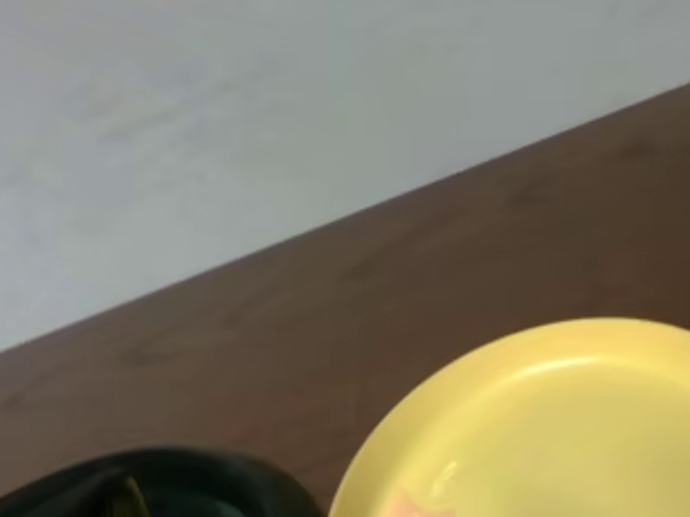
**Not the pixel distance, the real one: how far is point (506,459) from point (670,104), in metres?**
The distance is about 0.386 metres.

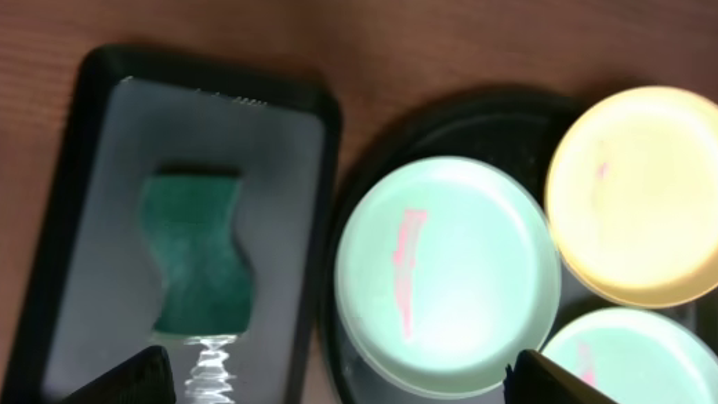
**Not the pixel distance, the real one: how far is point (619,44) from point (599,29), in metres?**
The distance is about 0.025 metres.

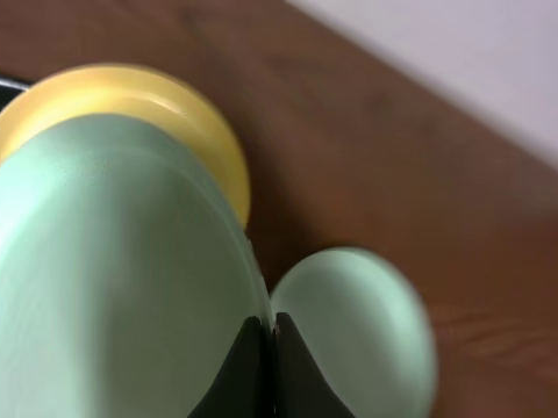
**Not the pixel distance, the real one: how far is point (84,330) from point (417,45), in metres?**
The distance is about 0.524 metres.

